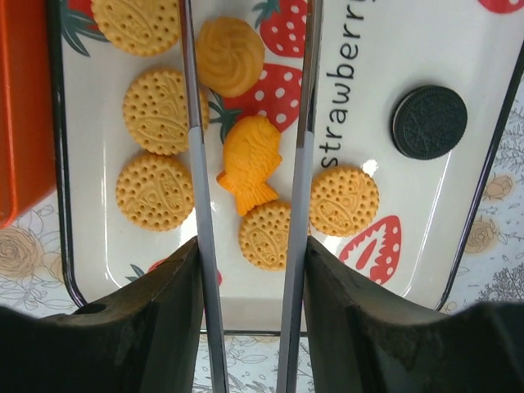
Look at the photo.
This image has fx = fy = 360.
**If something struck the black cookie on its left as seen in the photo, would the black cookie move toward the edge or the middle of the frame?
A) the middle
B) the edge**
B

**To get the black cookie out of the picture by the shortest sideways route, do I slide it left or right?
A) left
B) right**
B

